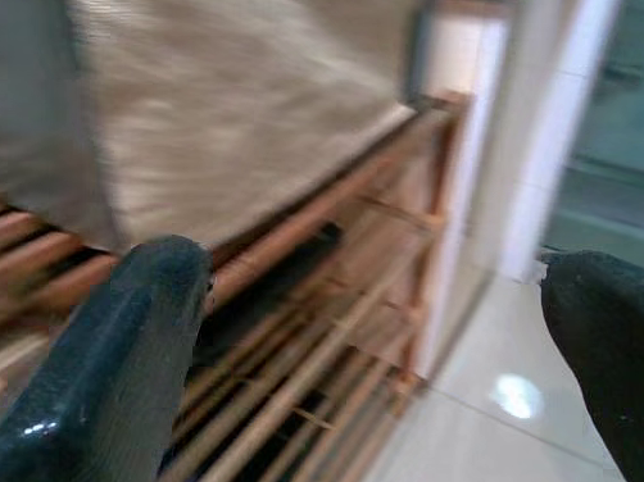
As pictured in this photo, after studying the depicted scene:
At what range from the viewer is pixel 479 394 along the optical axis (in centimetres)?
102.1

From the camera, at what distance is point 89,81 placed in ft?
0.84

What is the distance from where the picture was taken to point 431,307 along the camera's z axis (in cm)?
88.8

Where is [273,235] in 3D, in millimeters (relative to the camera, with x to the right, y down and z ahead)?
(-37, -5, 406)

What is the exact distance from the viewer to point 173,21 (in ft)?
0.86

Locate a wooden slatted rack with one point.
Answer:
(312, 340)

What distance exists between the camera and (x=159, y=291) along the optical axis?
7.8 centimetres

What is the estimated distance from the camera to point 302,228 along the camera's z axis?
0.43m

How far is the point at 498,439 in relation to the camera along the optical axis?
37.50 inches

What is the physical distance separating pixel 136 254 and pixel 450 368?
105.9cm

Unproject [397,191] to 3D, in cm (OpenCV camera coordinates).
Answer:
(11.4, -7.5, 78.1)

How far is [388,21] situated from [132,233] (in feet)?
0.95

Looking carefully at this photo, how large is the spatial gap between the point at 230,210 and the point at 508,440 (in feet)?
2.68

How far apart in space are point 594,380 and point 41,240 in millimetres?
358

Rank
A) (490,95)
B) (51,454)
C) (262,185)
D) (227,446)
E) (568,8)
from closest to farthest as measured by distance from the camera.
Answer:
(51,454)
(262,185)
(227,446)
(490,95)
(568,8)

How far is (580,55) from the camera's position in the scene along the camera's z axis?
0.98 meters

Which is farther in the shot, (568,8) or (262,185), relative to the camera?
(568,8)

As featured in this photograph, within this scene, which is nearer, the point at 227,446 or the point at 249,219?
the point at 249,219
